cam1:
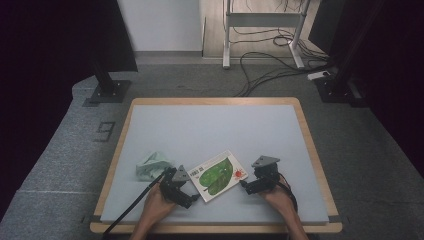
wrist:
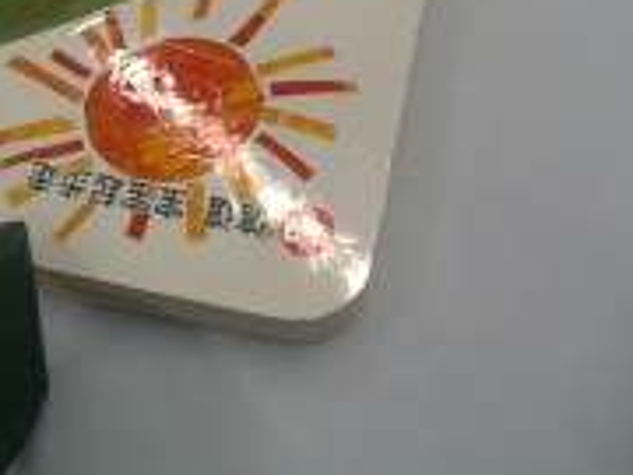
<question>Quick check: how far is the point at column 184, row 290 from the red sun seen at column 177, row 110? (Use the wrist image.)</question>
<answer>About 2.7 cm.</answer>
